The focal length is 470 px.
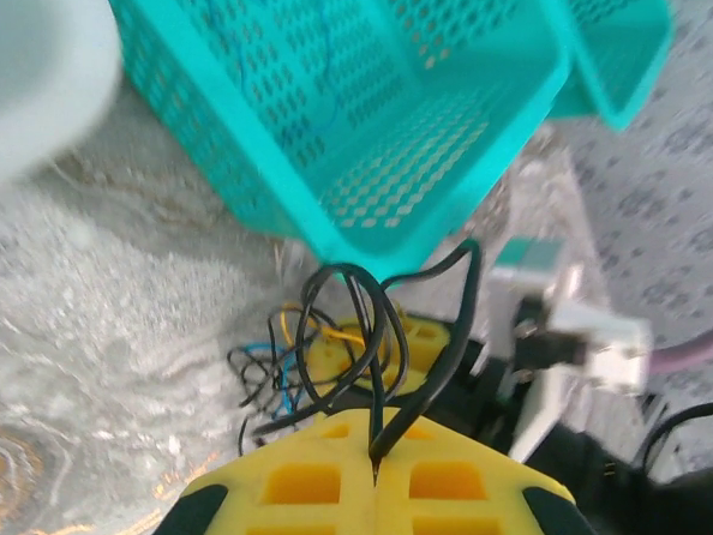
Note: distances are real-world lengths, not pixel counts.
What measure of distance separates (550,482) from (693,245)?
0.587 m

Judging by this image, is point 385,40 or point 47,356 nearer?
point 47,356

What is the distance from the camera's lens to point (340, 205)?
0.249 m

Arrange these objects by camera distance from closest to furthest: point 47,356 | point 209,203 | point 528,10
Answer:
point 47,356 < point 209,203 < point 528,10

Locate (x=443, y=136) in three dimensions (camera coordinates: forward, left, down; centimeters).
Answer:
(27.5, -5.1, -7.7)

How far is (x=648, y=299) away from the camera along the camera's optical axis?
57.8 cm

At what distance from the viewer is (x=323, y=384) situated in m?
0.209

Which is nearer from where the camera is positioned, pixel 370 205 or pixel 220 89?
pixel 220 89

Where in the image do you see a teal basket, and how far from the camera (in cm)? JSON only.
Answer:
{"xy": [375, 116], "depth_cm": 32.9}

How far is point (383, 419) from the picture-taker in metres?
0.085

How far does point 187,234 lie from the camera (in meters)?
0.241

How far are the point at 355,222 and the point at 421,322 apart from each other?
6.2 centimetres

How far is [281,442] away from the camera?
76mm

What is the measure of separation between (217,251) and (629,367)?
19.4 centimetres

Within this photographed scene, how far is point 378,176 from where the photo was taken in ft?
0.853

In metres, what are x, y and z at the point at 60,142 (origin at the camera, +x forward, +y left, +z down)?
(0.118, 0.074, -0.031)

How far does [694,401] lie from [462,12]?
0.555 metres

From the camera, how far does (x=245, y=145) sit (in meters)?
0.149
